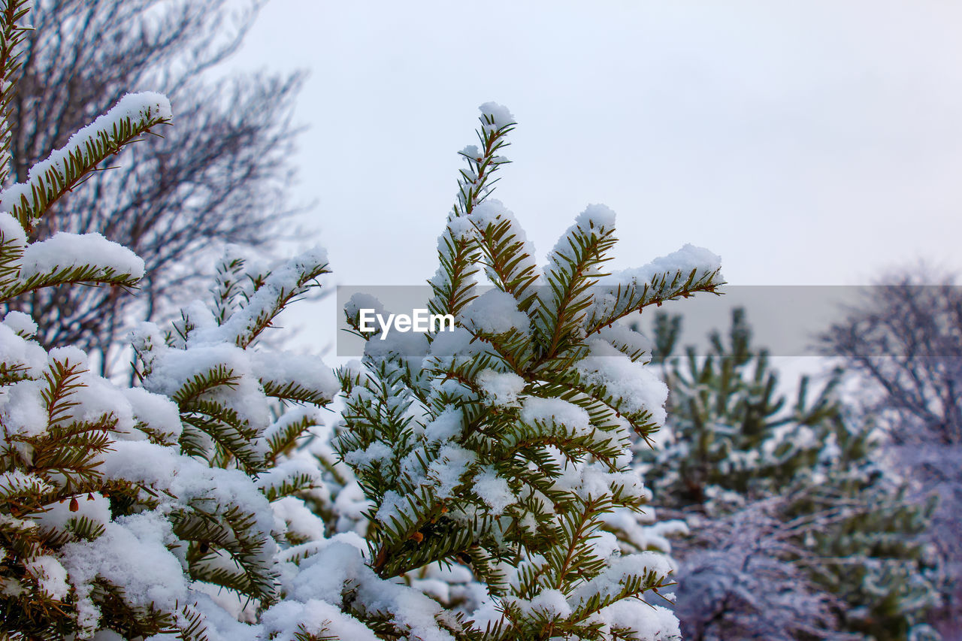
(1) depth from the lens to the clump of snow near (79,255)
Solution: Somewhere near 54.2 centimetres.
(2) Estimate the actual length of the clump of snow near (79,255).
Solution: It comes to about 9.0 centimetres.
